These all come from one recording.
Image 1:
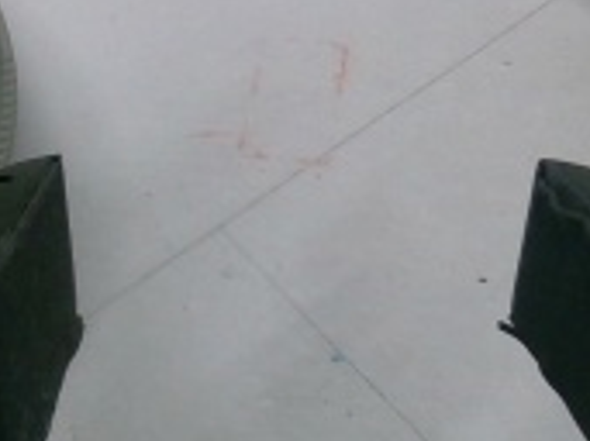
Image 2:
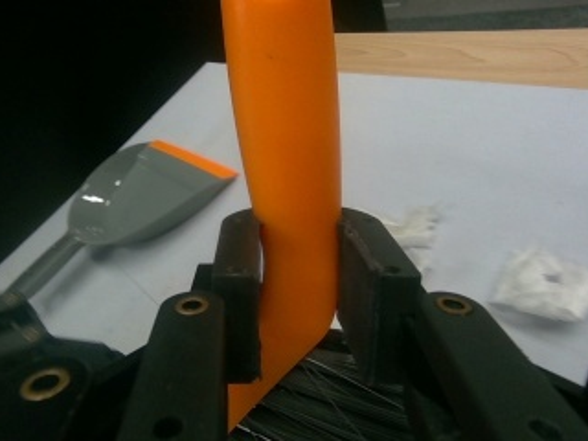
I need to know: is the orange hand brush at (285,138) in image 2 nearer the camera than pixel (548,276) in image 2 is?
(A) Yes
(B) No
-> A
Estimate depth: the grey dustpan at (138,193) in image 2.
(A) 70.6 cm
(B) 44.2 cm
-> B
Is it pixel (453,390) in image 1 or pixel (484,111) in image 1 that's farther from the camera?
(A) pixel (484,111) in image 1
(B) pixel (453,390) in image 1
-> A
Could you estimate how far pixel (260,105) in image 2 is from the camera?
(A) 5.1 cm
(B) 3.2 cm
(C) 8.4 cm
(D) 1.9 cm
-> C
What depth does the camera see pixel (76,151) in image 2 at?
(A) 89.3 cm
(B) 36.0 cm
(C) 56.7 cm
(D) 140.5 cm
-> C
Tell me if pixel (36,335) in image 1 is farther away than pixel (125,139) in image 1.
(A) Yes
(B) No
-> B
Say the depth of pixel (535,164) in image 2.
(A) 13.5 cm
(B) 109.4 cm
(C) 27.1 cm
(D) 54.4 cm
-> C
